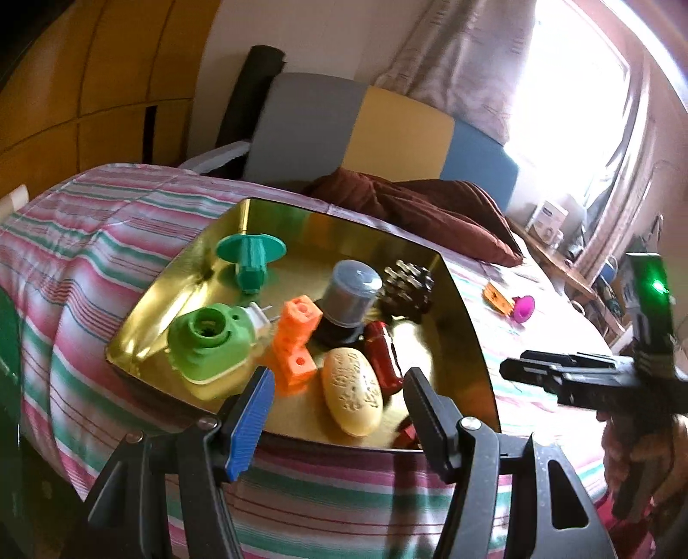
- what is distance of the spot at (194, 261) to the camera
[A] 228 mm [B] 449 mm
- [A] 228 mm
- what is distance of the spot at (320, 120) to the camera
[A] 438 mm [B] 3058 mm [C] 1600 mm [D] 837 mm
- [D] 837 mm
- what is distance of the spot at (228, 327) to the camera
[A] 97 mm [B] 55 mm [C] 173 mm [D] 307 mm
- [C] 173 mm
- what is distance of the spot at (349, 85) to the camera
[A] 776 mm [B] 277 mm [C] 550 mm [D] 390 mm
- [A] 776 mm
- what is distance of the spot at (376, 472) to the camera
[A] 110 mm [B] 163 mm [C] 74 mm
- [B] 163 mm
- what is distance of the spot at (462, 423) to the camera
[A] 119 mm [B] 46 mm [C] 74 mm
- [C] 74 mm
